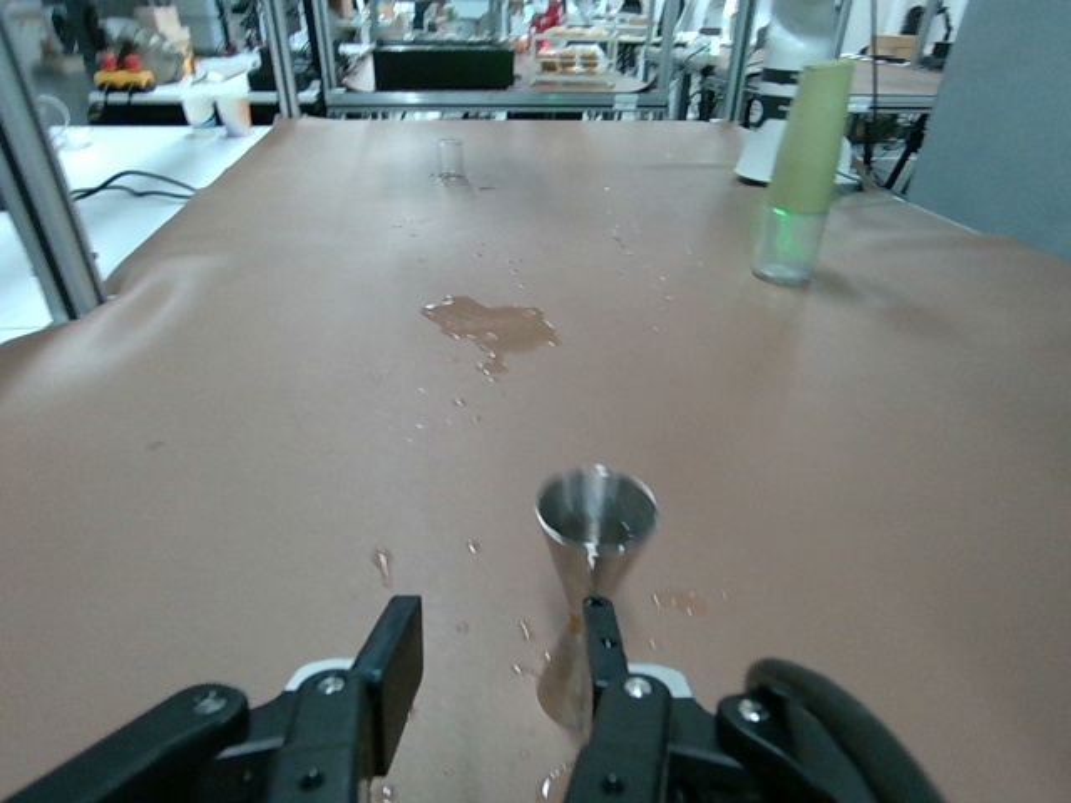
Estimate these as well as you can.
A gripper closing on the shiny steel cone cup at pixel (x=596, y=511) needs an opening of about four centimetres.
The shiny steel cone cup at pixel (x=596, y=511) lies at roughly twenty-seven centimetres from the camera.
